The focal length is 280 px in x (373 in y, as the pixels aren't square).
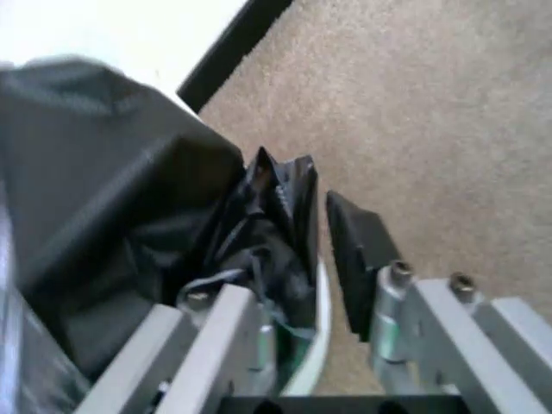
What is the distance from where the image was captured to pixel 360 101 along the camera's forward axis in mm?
348

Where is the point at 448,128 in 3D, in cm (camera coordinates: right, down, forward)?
(18.6, -6.6, 29.5)

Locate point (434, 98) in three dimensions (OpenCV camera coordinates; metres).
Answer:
(0.178, -0.093, 0.306)

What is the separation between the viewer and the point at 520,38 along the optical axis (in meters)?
0.273

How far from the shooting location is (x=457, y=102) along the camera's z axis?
0.294m

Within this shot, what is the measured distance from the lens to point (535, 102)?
26.0 cm

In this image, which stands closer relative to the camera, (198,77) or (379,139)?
(379,139)

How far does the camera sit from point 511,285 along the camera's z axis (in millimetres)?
247

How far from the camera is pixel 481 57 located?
288 millimetres

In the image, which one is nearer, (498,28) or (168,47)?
(498,28)

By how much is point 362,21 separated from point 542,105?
205 millimetres

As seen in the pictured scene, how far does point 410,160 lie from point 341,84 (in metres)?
0.117

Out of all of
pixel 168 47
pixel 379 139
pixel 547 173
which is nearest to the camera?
pixel 547 173

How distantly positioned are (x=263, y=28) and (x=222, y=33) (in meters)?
0.065

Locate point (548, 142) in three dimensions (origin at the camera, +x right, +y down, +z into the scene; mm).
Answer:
(251, -46, 251)

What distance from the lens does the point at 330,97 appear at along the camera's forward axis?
1.210 ft

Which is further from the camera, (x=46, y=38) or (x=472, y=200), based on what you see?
(x=46, y=38)

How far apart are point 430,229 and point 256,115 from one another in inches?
10.43

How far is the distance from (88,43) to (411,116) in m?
0.425

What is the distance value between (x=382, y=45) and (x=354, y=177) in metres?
0.130

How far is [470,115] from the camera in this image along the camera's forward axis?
11.25 inches

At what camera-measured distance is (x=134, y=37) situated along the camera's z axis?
0.395 metres

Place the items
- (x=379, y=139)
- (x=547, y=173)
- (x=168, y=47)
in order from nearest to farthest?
(x=547, y=173)
(x=379, y=139)
(x=168, y=47)
